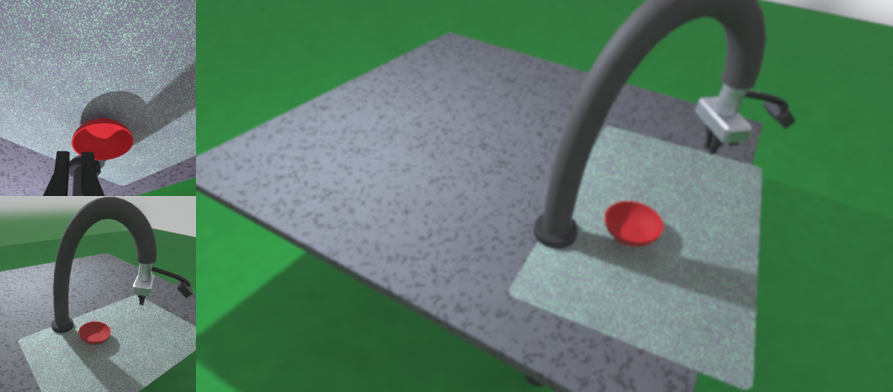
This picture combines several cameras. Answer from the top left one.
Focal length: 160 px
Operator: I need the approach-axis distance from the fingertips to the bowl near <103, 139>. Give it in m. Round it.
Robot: 0.16 metres.
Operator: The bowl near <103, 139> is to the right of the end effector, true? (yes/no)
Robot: yes
